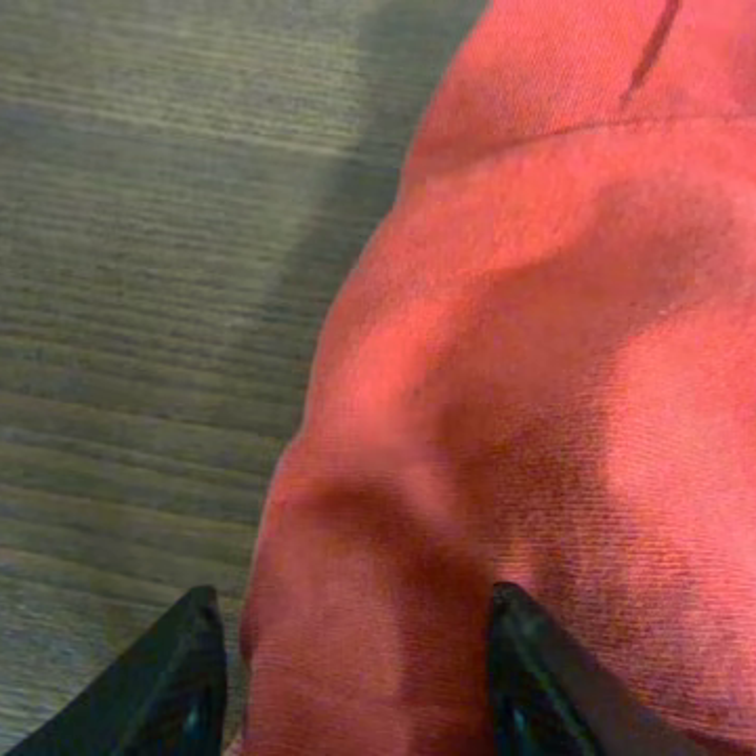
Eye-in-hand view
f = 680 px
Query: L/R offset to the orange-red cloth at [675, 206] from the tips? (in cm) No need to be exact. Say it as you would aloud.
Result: five centimetres right
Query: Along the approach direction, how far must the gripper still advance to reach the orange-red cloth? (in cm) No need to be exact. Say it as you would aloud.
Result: four centimetres
